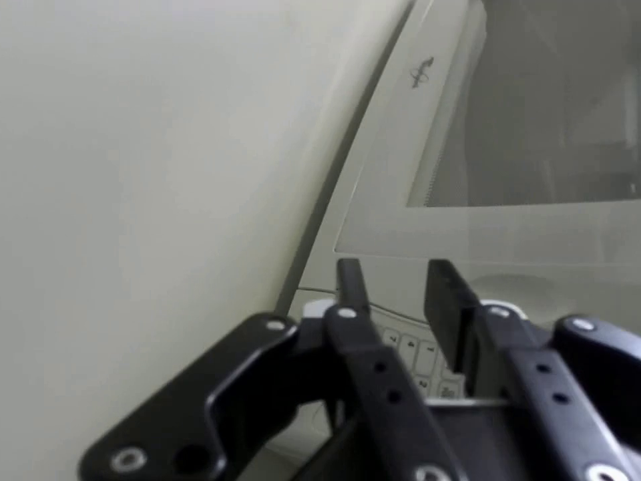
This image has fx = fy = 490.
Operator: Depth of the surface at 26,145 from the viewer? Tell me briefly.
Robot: The surface at 26,145 is at a depth of 20.9 cm.
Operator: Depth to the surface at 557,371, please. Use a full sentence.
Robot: As far as I can tell, the surface at 557,371 is 9.7 cm from the camera.
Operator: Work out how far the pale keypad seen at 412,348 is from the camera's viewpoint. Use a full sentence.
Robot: In camera coordinates, the pale keypad seen at 412,348 has a depth of 27.8 cm.
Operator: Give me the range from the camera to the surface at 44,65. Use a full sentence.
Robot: From the viewpoint of this photo, the surface at 44,65 is 21.5 cm away.
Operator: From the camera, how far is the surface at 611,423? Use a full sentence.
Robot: The distance from the camera to the surface at 611,423 comes out to 12.0 cm.
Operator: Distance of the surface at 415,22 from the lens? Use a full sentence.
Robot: The image puts the surface at 415,22 at a depth of 47.2 cm.
